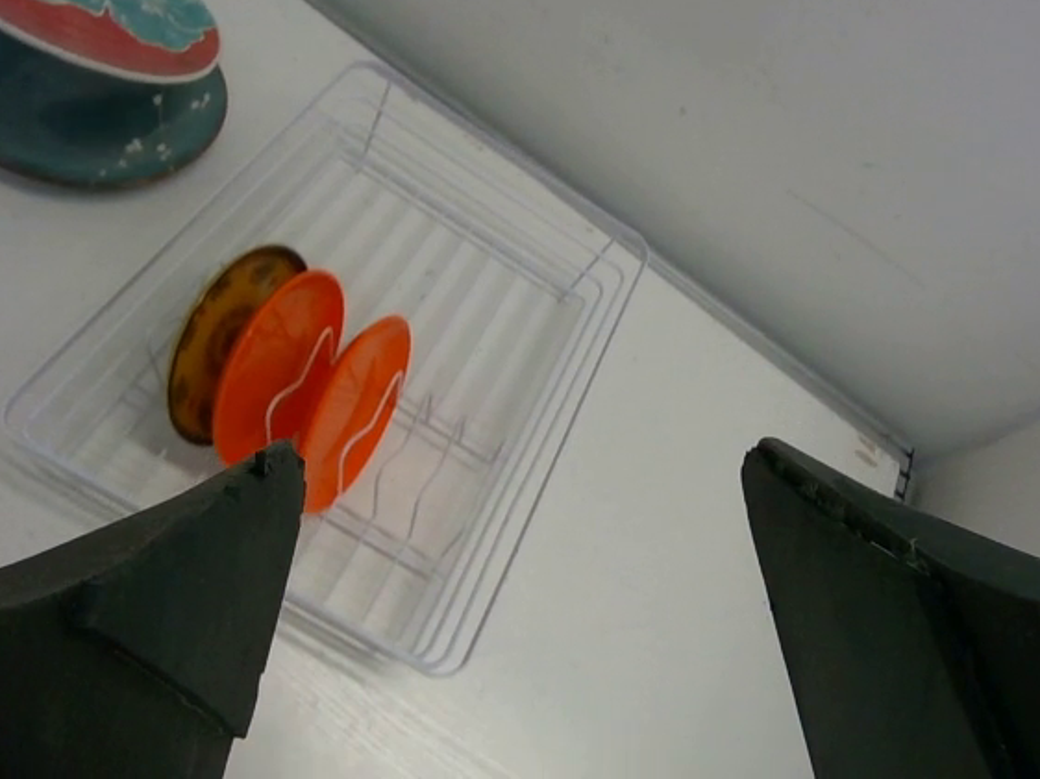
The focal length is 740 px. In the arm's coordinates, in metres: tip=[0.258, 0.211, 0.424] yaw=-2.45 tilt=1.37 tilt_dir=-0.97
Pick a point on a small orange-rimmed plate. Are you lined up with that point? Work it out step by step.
Small orange-rimmed plate: pixel (359, 398)
Where the gripper would land, going straight down: (283, 660)
Error right in the image ≈ 0.020 m
Error up in the image ≈ 0.162 m
Image right, in the arm's axes = (cos(yaw), sin(yaw)) = (cos(-2.45), sin(-2.45)) = (-0.770, -0.638)
Image up, in the arm's axes = (-sin(yaw), cos(yaw)) = (0.638, -0.770)
Move = error right × image right + error up × image up = 0.020 × (-0.770, -0.638) + 0.162 × (0.638, -0.770) = (0.088, -0.138) m
New position = tip + move = (0.258, 0.211) + (0.088, -0.138) = (0.346, 0.073) m
Length of the move = √(0.088² + (-0.138)²) = 0.164 m
Lined up (within 0.02 m)? 0.164 ≥ 0.02, so no
